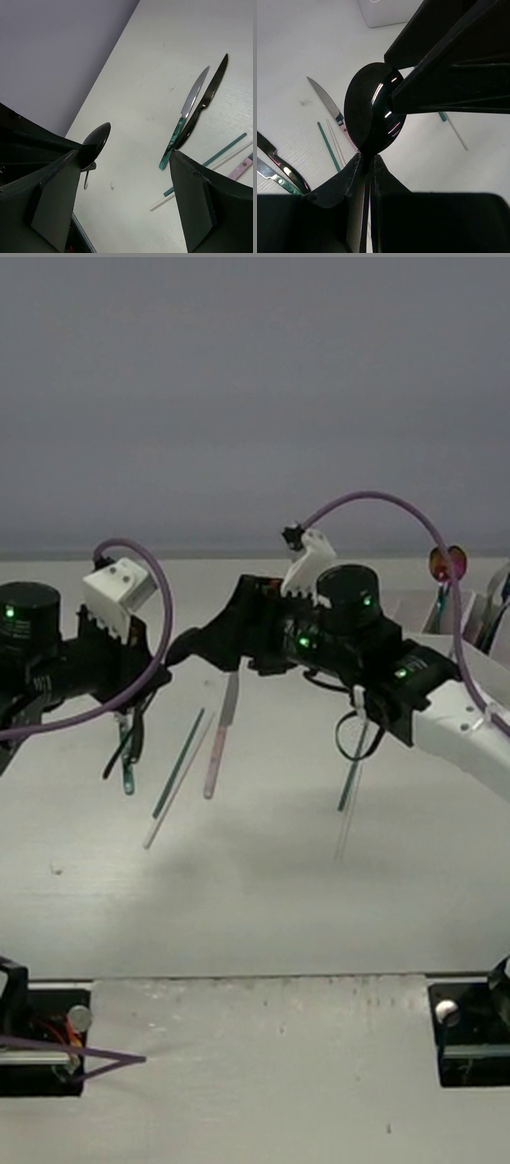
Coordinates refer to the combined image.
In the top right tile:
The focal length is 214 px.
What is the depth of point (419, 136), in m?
0.42
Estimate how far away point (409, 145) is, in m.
0.42
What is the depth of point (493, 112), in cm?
10.2
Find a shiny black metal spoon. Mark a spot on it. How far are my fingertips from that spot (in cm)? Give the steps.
Where the fingertips would meet: at (368, 158), depth: about 14.9 cm
Shiny black metal spoon: at (374, 109), depth: about 12.3 cm
Forward = object depth - fingertip depth = 12.3 - 14.9 = -2.6 cm
Right of the fingertips: about 0.4 cm
Down from the fingertips: about -3.1 cm
Straight-line distance = sqrt(forward^2 + right^2 + down^2) = sqrt((-2.6)^2 + 0.4^2 + (-3.1)^2) = 4.1 cm
